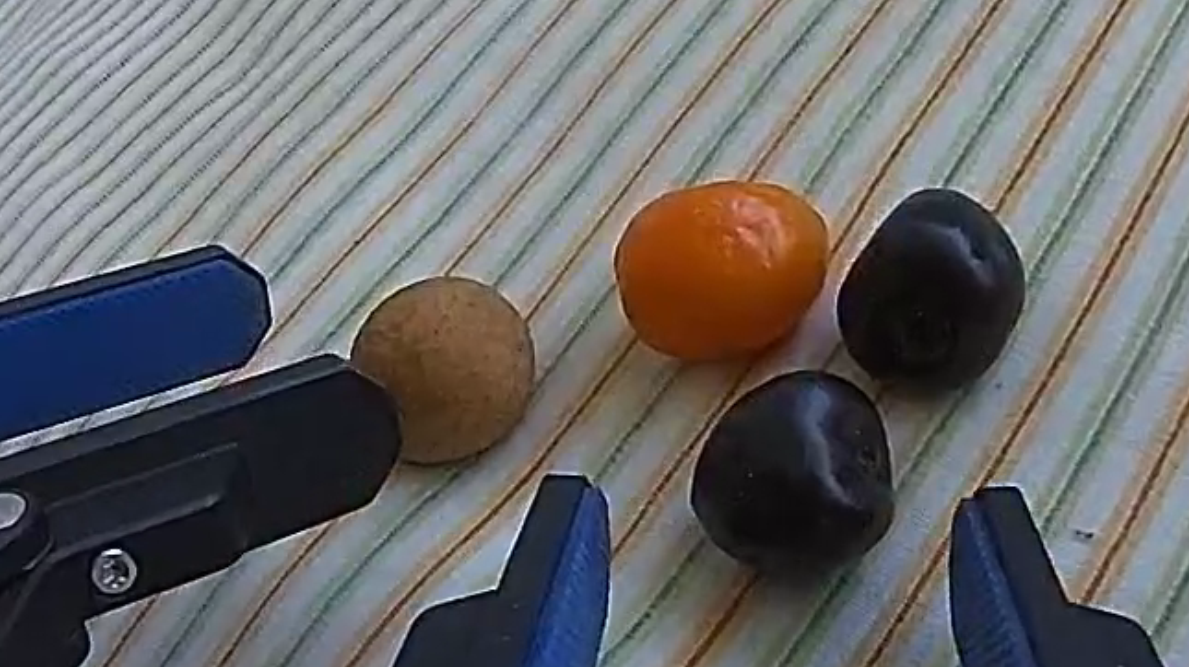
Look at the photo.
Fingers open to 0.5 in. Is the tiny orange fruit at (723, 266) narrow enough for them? No.
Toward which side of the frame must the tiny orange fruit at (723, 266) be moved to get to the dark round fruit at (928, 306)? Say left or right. Right.
